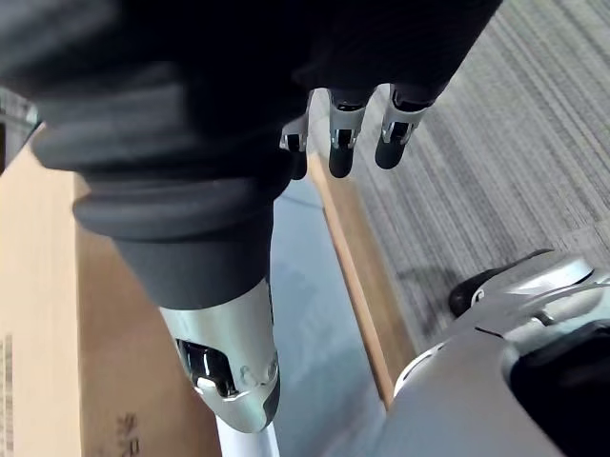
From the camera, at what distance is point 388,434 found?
0.277 feet

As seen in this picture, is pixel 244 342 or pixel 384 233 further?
pixel 384 233

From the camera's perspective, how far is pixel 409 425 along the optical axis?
0.260 feet

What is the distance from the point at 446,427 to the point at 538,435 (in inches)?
0.75

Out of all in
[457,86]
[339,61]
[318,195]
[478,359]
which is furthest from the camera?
[457,86]

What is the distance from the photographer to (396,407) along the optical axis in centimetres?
9.8

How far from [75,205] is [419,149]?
2.222 feet

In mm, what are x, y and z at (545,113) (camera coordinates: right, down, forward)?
(450, -227, 524)

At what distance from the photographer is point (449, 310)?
0.55 m

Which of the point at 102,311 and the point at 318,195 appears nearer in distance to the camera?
the point at 102,311

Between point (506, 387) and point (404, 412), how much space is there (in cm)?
2.9

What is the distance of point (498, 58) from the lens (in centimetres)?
58.0

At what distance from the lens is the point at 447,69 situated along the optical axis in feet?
0.27

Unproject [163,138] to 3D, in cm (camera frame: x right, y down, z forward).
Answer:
(-2.0, -1.5, 4.3)

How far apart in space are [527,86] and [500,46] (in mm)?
109

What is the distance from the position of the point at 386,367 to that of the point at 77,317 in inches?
15.33

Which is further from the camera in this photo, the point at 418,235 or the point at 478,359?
the point at 418,235

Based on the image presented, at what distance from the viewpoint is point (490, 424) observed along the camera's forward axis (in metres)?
0.07

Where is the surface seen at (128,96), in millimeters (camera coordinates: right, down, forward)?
(-24, -20, 41)

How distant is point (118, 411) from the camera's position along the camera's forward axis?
137 mm

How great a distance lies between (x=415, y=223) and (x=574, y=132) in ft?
0.98

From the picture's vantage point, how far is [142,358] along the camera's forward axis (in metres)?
0.15

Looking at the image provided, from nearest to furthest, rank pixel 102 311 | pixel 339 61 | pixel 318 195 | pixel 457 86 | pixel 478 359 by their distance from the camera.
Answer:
pixel 339 61 → pixel 478 359 → pixel 102 311 → pixel 318 195 → pixel 457 86
